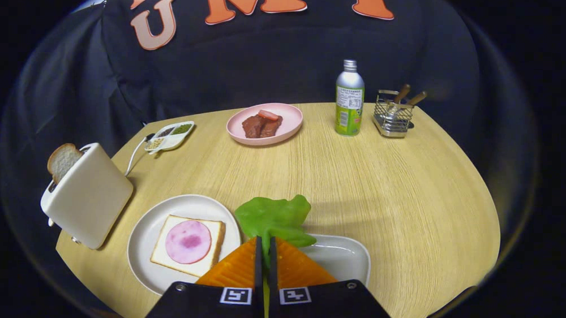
**What's the range from the camera to the green bottle near (349, 99)? Reply in plain English.**
About 35.7 cm from the camera.

**What's the range from the camera to the small divided dish near (170, 136)? Reply in plain English.**
About 52.1 cm from the camera.

**What's the range from the camera to the round wooden table near (381, 190)? Reply in plain English.**
About 29.1 cm from the camera.

**What's the range from the camera to the round white plate near (149, 237)? Reply in plain English.**
About 22.7 cm from the camera.

**What's the range from the camera to the pink plate near (290, 122)? Reply in plain English.**
About 50.1 cm from the camera.

**What's the range from the camera to the leafy greens near (274, 218)? Reply in plain English.**
About 15.8 cm from the camera.

**How much is the distance from the round wooden table near (381, 190) to the leafy greens near (274, 218)? Reply in plain English.**
Somewhere around 22.4 cm.

